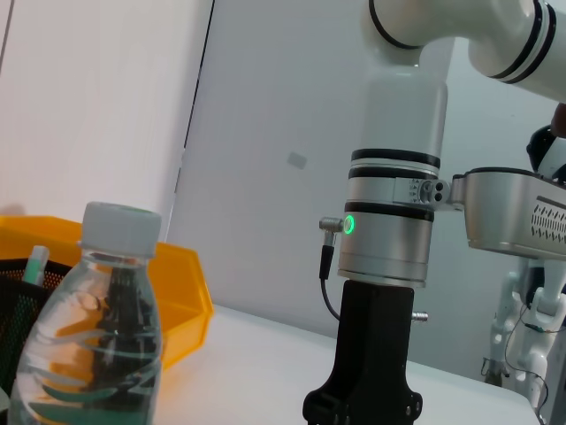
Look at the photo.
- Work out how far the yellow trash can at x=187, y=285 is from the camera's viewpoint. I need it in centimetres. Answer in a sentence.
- The range from the camera to the yellow trash can at x=187, y=285 is 57.6 centimetres.
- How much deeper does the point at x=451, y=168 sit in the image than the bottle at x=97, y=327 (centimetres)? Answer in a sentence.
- From the viewpoint, the point at x=451, y=168 is farther than the bottle at x=97, y=327 by approximately 242.3 centimetres.
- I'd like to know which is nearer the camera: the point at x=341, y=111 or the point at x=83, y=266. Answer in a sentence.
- In the depth comparison of the point at x=341, y=111 and the point at x=83, y=266, the closer one is the point at x=83, y=266.
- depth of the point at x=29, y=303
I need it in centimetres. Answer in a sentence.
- The point at x=29, y=303 has a depth from the camera of 35.1 centimetres.
